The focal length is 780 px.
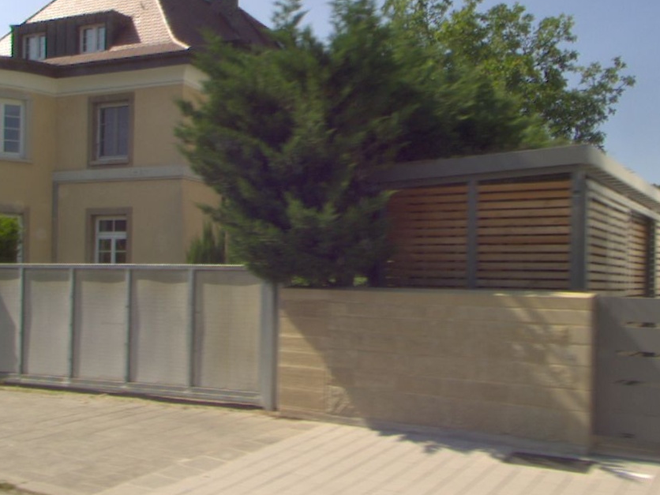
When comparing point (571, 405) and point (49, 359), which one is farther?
point (49, 359)

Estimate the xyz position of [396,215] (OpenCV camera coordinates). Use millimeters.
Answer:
(722, -328, 8568)

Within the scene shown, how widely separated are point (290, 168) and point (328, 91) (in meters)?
0.99

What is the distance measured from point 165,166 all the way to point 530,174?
14.8 meters

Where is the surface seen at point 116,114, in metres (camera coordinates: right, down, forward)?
(-6.12, -3.63, 22.00)

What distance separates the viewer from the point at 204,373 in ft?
30.0

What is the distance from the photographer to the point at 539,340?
6.88m

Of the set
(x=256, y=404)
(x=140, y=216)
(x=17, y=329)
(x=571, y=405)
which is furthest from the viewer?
(x=140, y=216)

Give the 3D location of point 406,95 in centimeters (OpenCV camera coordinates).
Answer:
(86, -164, 880)

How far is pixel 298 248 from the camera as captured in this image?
774cm

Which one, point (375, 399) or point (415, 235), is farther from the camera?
point (415, 235)

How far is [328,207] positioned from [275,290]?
4.77 feet

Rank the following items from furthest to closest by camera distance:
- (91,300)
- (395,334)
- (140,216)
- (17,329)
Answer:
(140,216), (17,329), (91,300), (395,334)

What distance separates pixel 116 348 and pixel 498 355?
518cm

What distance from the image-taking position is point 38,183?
72.1ft

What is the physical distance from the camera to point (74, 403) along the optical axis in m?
9.22

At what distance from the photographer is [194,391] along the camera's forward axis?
359 inches

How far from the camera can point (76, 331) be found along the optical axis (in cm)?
1031

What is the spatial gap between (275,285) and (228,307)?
36.7 inches

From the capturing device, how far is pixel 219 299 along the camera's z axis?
907 cm

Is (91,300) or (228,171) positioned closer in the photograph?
(228,171)

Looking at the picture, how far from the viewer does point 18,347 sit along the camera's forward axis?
432 inches

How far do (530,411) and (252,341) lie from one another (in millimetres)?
3289
